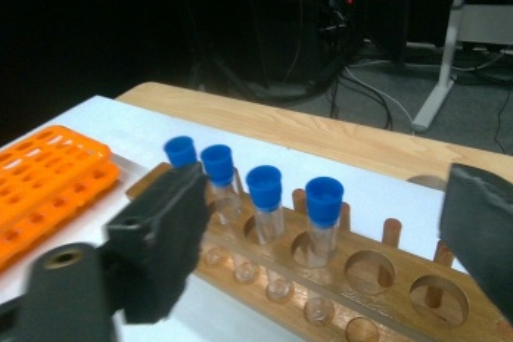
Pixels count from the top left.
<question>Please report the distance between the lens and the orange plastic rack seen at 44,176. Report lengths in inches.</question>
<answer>12.1 in.</answer>
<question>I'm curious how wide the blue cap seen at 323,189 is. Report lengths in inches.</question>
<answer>0.5 in.</answer>
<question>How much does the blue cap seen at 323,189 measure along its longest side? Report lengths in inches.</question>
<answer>0.9 in.</answer>
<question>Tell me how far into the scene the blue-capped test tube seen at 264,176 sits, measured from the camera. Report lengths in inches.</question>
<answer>5.9 in.</answer>
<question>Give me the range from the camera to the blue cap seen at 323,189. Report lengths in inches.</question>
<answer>5.5 in.</answer>
